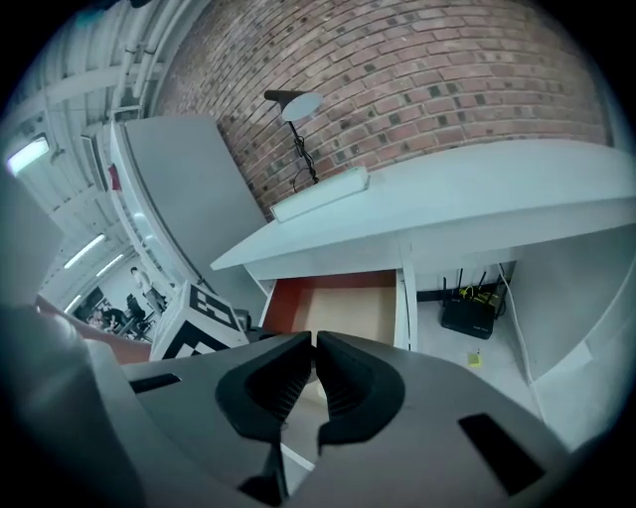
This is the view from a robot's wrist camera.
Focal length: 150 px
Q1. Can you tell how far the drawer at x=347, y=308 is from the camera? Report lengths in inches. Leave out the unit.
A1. 12.8

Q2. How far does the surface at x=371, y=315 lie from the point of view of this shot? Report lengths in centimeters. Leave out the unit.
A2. 28.8

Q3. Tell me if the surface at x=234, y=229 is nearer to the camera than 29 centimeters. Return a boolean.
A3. False

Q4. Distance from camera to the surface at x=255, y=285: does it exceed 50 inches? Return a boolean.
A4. False

